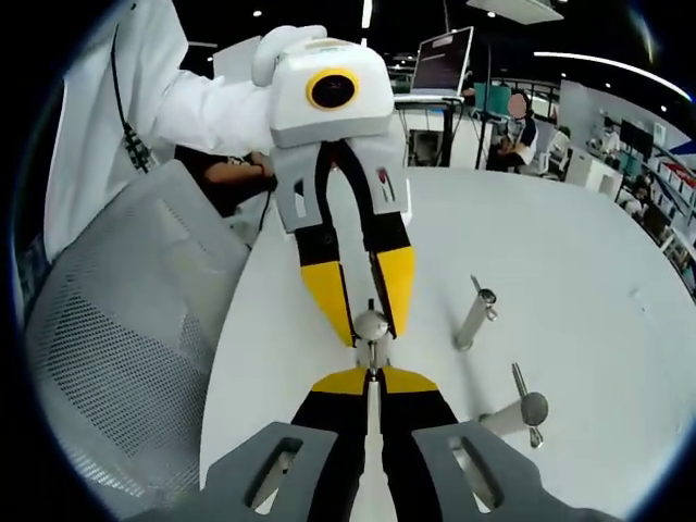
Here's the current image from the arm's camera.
The surface at (301, 285) lies at roughly 0.238 m from the camera.
The extra depth of the surface at (456, 86) over the surface at (498, 255) is 0.185 m.
A string stretched from the surface at (456, 86) to the surface at (301, 285) would measure 0.633 m.
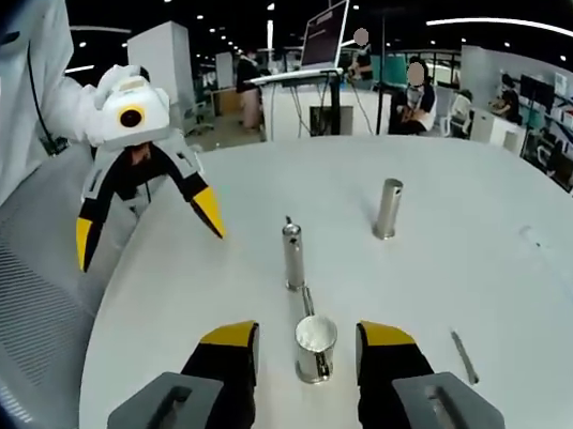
The thin pin seen at (306, 303) lies at roughly 0.177 m from the camera.
The extra depth of the surface at (132, 148) over the loose cotter pin seen at (464, 356) is 0.097 m.
A string stretched from the thin pin seen at (306, 303) to the loose cotter pin seen at (464, 356) would measure 0.144 m.
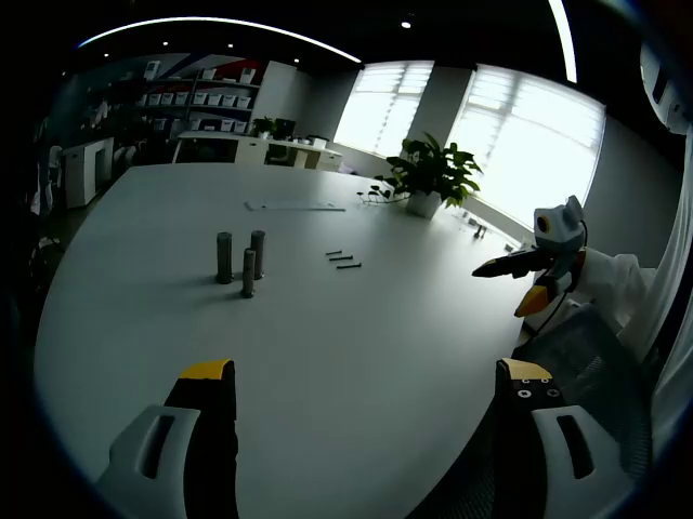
The surface at (343, 88) lies at roughly 3.675 m from the camera.
The extra depth of the surface at (288, 187) over the surface at (336, 319) is 0.443 m.
A string stretched from the surface at (343, 88) to the metal pins seen at (248, 276) would measure 4.992 m.
